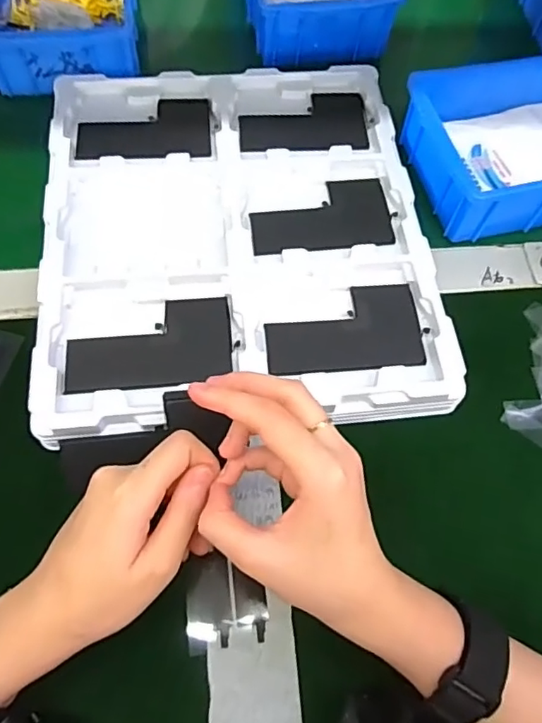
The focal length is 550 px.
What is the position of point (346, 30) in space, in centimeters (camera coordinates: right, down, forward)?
(6.9, -30.0, 50.3)

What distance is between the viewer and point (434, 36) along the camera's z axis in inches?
27.40

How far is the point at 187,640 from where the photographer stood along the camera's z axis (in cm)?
31.6

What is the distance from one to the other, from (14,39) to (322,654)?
508 millimetres

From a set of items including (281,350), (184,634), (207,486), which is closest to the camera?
(207,486)

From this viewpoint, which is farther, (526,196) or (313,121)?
(313,121)

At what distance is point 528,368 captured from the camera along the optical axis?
408 millimetres

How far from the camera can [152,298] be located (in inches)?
15.03

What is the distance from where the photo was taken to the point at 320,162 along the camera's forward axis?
1.466 ft

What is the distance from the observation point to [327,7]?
0.486 meters

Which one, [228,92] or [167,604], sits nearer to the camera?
[167,604]

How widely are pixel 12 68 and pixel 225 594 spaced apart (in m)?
0.451

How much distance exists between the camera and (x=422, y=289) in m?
0.392

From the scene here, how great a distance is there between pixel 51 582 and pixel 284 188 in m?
0.314

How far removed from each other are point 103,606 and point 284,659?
0.377 ft

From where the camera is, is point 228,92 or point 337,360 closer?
point 337,360

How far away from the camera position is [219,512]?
10.39 inches

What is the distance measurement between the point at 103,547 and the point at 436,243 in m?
0.340

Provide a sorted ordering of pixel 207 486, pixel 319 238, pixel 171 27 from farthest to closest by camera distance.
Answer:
pixel 171 27
pixel 319 238
pixel 207 486

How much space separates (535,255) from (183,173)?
0.286 metres

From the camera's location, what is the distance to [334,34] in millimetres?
505

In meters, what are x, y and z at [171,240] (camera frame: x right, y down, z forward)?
(-0.072, -0.088, 0.402)

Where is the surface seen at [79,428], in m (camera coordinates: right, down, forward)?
(-0.117, 0.041, 0.339)
